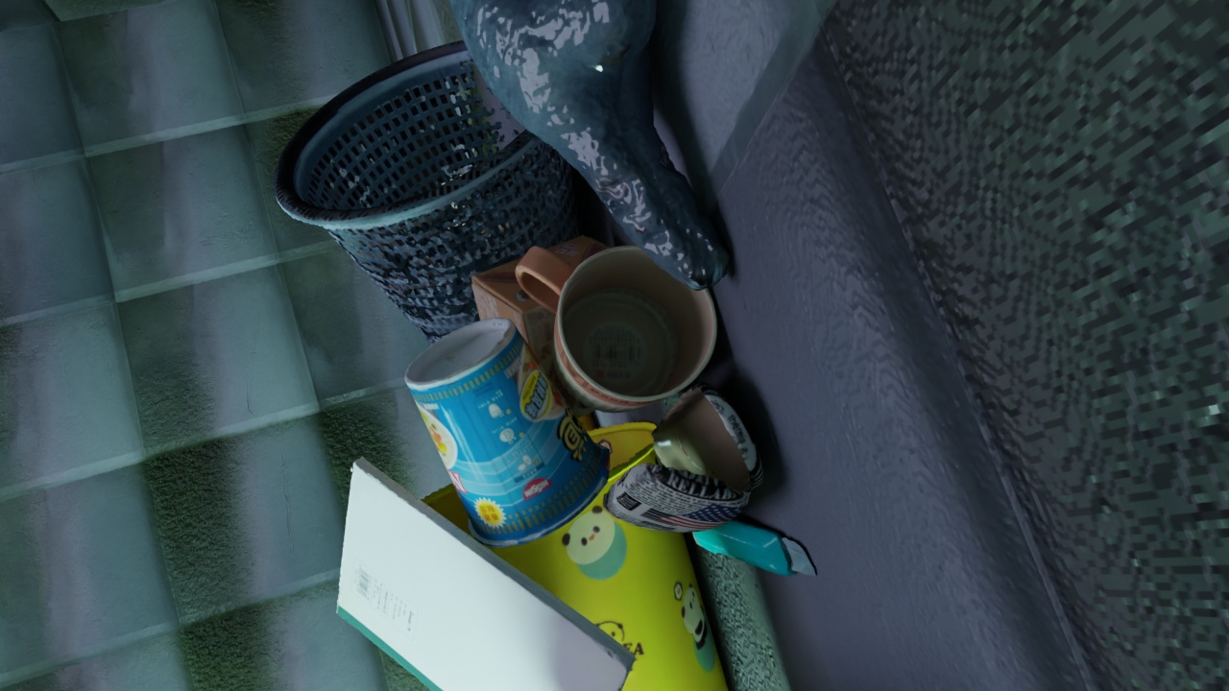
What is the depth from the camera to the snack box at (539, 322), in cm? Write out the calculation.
Opposite edges: (601, 243), (549, 376)
True span parallel to the image plane ≈ 9.9 cm
Span in the image = √((601 - 549)² + (376 - 243)²) = 143 px
Focal length ≈ 880 px
Distance from the camera = focal length × true span / span in the image = 880 × 9.9 / 143 = 60.9 cm
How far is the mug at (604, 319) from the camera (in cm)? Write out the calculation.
Opposite edges: (524, 293), (709, 293)
True span parallel to the image plane ≈ 10.6 cm
Span in the image = 709 - 524 = 185 px
Distance from the camera = focal length × true span / span in the image = 880 × 10.6 / 185 = 50.4 cm
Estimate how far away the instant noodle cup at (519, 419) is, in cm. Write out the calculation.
Opposite edges: (464, 326), (554, 530)
True span parallel to the image plane ≈ 13.3 cm
Span in the image = √((554 - 464)² + (530 - 326)²) = 223 px
Distance from the camera = focal length × true span / span in the image = 880 × 13.3 / 223 = 52.5 cm
